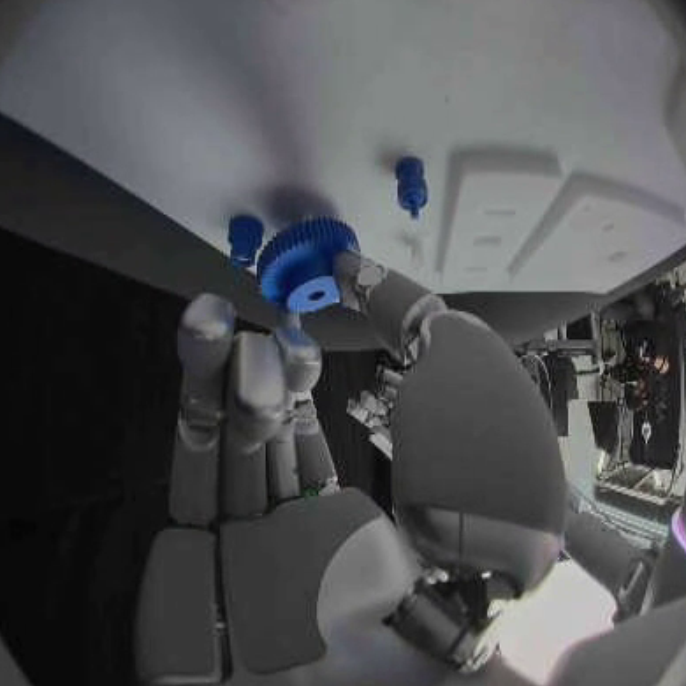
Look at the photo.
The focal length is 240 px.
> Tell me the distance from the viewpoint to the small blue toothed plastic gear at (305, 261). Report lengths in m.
It's 0.123 m away.
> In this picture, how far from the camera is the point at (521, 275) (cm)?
It's about 18.2 cm away.
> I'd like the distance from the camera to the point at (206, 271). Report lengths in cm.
Close to 21.3 cm.
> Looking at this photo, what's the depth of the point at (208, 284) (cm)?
About 24.2 cm from the camera.
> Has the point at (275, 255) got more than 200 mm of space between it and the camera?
No.
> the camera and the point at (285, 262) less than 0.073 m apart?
No.
